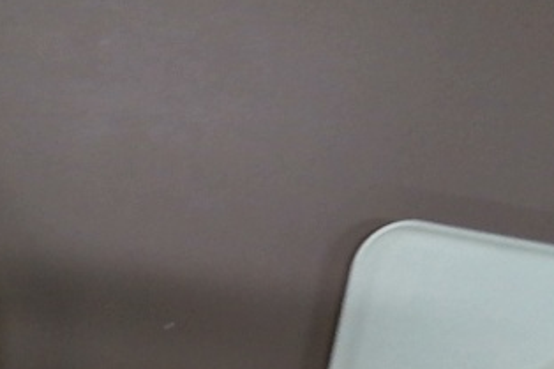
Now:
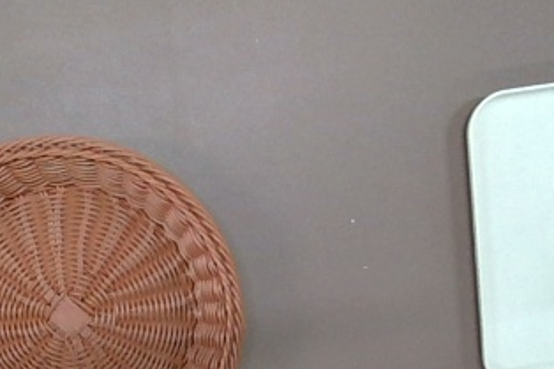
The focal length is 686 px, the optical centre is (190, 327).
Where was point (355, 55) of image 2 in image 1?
[236, 107]
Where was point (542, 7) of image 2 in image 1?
[505, 129]
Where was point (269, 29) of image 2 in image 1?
[126, 30]
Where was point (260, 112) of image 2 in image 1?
[83, 140]
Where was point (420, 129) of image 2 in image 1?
[295, 235]
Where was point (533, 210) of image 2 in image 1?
out of view
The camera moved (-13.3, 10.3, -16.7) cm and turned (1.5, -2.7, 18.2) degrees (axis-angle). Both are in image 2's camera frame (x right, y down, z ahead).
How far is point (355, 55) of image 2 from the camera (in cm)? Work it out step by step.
In image 1: (236, 107)
Lens distortion: small
With the camera's turn undone = (236, 107) rotated by (-1.5, 2.7, -18.2) degrees = (200, 118)
Shift in x = 200 - 355 = -155 px
Pixels from centre = 200 - 190 = 10 px
Depth = (focal length * move right - pixels from centre * move ahead) / shift = (686 * (-13.3) - 10 * (-16.7)) / (-155) = (-9123.8 - (-167)) / (-155) = -8956.8 / (-155) = 57.8 cm
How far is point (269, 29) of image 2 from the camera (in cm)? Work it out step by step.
In image 1: (126, 30)
Lens distortion: small
With the camera's turn undone = (126, 30) rotated by (-1.5, 2.7, -18.2) degrees = (73, 82)
Shift in x = 73 - 269 = -196 px
Pixels from centre = 73 - 190 = -117 px
Depth = (focal length * move right - pixels from centre * move ahead) / shift = (686 * (-13.3) - (-117) * (-16.7)) / (-196) = (-9123.8 - 1953.9) / (-196) = -11077.7 / (-196) = 56.5 cm
